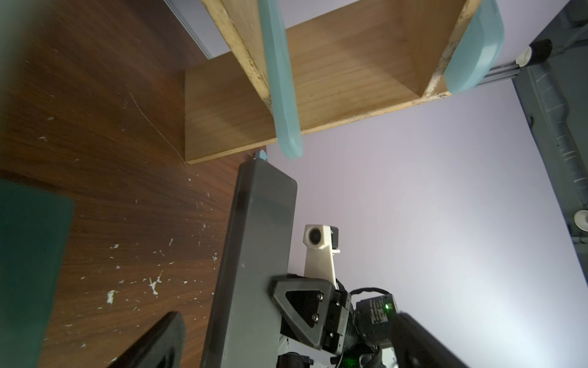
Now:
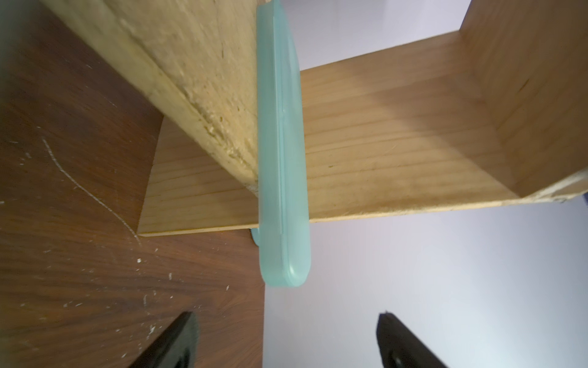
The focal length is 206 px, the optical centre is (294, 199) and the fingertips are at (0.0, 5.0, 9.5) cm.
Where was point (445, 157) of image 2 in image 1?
[381, 79]
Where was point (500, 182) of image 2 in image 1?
[411, 90]
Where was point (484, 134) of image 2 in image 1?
[404, 61]
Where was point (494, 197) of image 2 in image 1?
[407, 99]
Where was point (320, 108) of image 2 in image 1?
[302, 56]
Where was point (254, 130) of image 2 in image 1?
[265, 64]
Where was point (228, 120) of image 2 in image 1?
[256, 58]
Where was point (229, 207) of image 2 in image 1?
[246, 133]
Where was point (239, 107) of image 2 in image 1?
[258, 51]
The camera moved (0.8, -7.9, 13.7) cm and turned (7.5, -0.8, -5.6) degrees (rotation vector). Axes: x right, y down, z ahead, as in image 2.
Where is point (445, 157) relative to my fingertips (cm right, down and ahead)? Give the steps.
Same point in image 1: (381, 79)
Lens distortion: small
With the camera's turn undone = (381, 79) rotated by (-7.5, 0.8, 5.6) degrees = (388, 121)
Shift in x = 388 - 445 = -57 px
Pixels from centre = 388 - 294 = 94 px
Depth = (focal length * move right - pixels from centre * move ahead) / shift = (206 * 0.8 - 94 * 13.7) / (-57) = (164.8 - 1287.8) / (-57) = -1123 / (-57) = 19.7 cm
Right of the camera ~ 14.4 cm
Down from the camera ~ -3.8 cm
From the fingertips = (right, down, depth) - fingertips = (14.4, -3.8, 19.7) - (0.0, 5.0, 9.5) = (14.4, -8.8, 10.2) cm
Would the fingertips close on that exact spot? no
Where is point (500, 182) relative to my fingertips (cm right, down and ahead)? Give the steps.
Same point in image 1: (411, 90)
Lens distortion: small
With the camera's turn undone = (411, 90) rotated by (-7.5, 0.8, 5.6) degrees = (417, 133)
Shift in x = 417 - 500 = -83 px
Pixels from centre = 417 - 294 = 123 px
Depth = (focal length * move right - pixels from centre * move ahead) / shift = (206 * 0.8 - 123 * 13.7) / (-83) = (164.8 - 1685.1) / (-83) = -1520.3 / (-83) = 18.3 cm
Right of the camera = (x - centre x) * depth / focal length = (500 - 294) * 18.3 / 206 = 18.3 cm
Down from the camera = (y - centre y) * depth / focal length = (182 - 199) * 18.3 / 206 = -1.5 cm
From the fingertips = (right, down, depth) - fingertips = (18.3, -1.5, 18.3) - (0.0, 5.0, 9.5) = (18.3, -6.5, 8.8) cm
Would the fingertips close on that exact spot? no
